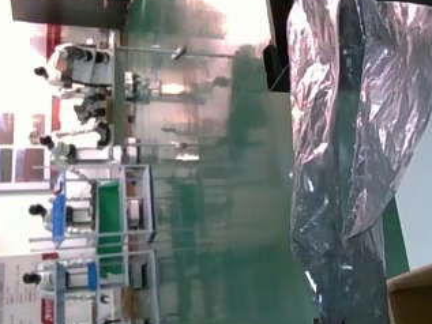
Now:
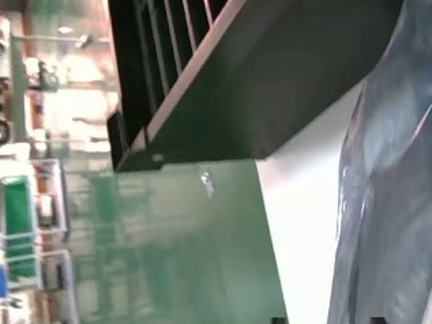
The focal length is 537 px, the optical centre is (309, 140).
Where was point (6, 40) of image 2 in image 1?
[111, 50]
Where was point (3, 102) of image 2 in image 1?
[106, 107]
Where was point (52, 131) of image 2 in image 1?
[142, 139]
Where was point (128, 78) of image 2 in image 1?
[280, 18]
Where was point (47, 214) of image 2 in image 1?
[134, 217]
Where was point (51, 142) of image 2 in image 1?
[141, 149]
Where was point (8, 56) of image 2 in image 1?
[113, 65]
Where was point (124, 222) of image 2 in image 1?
[207, 227]
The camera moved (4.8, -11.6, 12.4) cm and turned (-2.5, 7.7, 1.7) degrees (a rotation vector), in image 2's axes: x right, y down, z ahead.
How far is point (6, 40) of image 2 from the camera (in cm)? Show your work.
Match in image 1: (111, 50)
Lens distortion: too large to triangulate
Depth ≈ 393.4 cm
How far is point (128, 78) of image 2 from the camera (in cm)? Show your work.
Match in image 1: (280, 18)
Lens distortion: small
With the camera's turn undone = (280, 18) rotated by (2.5, -7.7, -1.7) degrees = (202, -7)
Shift in y = -7 - 78 = -85 px
Pixels from centre = -7 - 140 = -147 px
Depth = (focal length × move down - pixels from centre × move ahead) / shift = (537 × (-11.6) - (-147) × 12.4) / (-85) = (-6229.2 - (-1822.8)) / (-85) = -4406.4 / (-85) = 51.8 cm
